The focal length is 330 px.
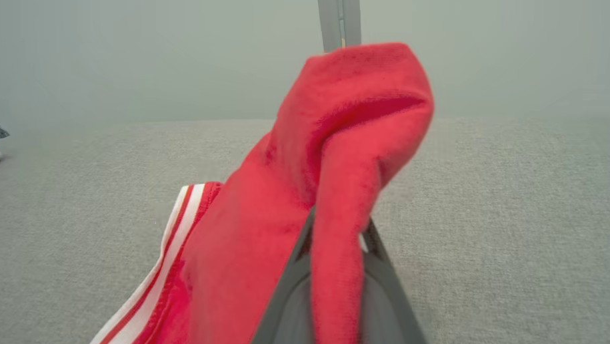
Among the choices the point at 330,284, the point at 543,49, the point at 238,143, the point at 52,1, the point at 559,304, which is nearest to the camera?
the point at 330,284

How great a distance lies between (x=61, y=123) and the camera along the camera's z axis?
0.927 meters

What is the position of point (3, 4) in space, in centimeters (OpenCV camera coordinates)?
(-66.5, -36.9, 74.6)

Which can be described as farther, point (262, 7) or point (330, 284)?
point (262, 7)

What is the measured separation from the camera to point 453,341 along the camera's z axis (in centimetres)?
17.5

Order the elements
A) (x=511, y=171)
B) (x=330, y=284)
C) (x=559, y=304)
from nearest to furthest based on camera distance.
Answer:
1. (x=330, y=284)
2. (x=559, y=304)
3. (x=511, y=171)

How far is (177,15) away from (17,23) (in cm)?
40.3

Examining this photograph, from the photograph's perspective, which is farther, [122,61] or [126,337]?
[122,61]

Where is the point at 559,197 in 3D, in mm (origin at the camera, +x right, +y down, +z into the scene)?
(202, 20, 245)

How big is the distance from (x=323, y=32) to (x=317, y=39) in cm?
1.8

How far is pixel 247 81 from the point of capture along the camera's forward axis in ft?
2.441

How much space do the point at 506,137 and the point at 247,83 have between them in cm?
55.9

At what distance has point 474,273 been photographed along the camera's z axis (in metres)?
0.204

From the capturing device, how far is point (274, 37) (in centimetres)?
67.6

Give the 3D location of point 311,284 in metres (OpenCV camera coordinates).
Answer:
(0.001, 0.025, 0.071)

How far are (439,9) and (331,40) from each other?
20.5cm

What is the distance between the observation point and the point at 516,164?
0.935 feet

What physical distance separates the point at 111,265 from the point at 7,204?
20.1 centimetres

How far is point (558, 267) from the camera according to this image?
198mm

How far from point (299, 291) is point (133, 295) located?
0.648 ft

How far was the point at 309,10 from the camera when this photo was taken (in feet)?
2.076

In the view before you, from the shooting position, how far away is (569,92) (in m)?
0.615

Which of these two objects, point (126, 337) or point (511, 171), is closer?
point (126, 337)
